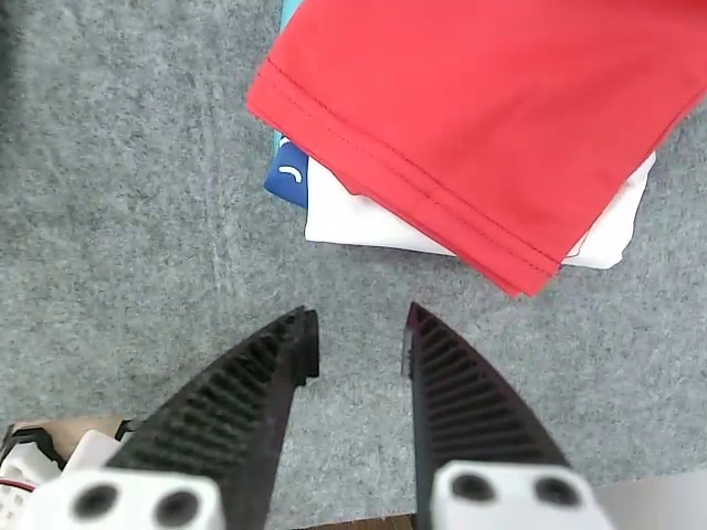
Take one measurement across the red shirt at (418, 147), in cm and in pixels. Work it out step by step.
True span ≈ 15.3 cm
Edges: (281, 147), (655, 147)
Span in the image = 655 − 281 = 374 px
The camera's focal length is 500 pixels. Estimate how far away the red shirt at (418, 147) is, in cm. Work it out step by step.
Depth = focal length × true span / span in the image = 500 × 15.3 / 374 = 20.5 cm
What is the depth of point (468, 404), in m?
0.10
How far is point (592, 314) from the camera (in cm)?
30.7
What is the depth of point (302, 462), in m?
0.30
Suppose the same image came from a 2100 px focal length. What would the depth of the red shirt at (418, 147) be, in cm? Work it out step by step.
Depth = focal length × true span / span in the image = 2100 × 15.3 / 374 = 85.9 cm
